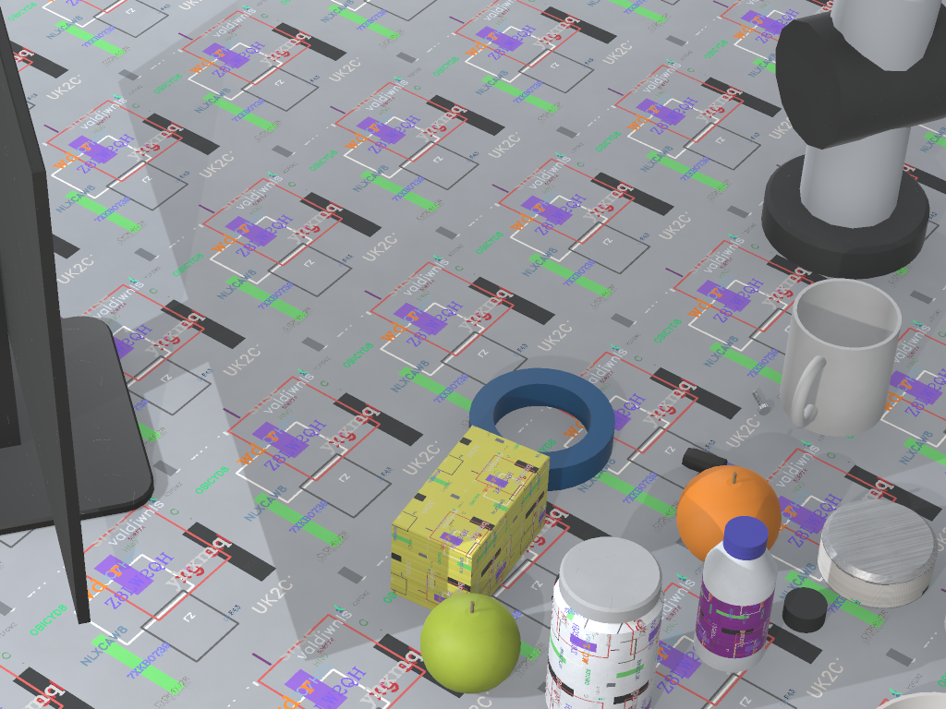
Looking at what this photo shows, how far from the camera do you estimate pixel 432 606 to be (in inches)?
72.74

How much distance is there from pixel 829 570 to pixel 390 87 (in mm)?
688

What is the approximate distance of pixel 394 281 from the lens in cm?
212.0

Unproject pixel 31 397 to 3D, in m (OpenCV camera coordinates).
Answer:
(-0.303, 0.029, 1.757)

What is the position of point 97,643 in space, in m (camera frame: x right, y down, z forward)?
(-0.267, 0.206, 1.817)

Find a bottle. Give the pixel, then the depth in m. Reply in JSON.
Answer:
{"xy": [736, 597], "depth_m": 1.766}

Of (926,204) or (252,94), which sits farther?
(252,94)

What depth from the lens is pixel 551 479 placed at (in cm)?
193.7

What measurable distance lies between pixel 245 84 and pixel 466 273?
12.78 inches

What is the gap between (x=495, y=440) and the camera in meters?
1.88

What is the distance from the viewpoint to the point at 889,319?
6.535 feet

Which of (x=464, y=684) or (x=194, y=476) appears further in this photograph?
(x=194, y=476)

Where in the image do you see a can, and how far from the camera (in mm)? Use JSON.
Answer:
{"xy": [878, 553], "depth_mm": 1861}

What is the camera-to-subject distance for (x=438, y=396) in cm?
201.8

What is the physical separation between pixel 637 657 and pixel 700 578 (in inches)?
7.19

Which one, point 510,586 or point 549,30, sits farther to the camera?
point 549,30

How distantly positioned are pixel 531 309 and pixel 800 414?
0.26 meters

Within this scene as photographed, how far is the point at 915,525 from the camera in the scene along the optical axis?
1.88 m

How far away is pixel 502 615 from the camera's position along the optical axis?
1.77 m
